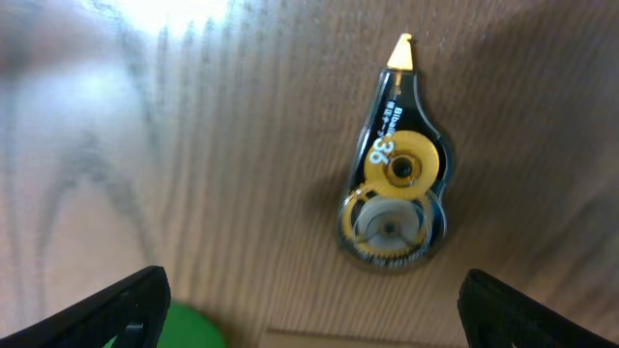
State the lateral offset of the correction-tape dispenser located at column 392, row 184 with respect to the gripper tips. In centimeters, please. 3.4 cm right
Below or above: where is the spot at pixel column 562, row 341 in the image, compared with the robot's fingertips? below
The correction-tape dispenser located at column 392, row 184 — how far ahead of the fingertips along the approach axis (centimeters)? 4.6 cm
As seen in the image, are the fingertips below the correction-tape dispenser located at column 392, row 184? yes
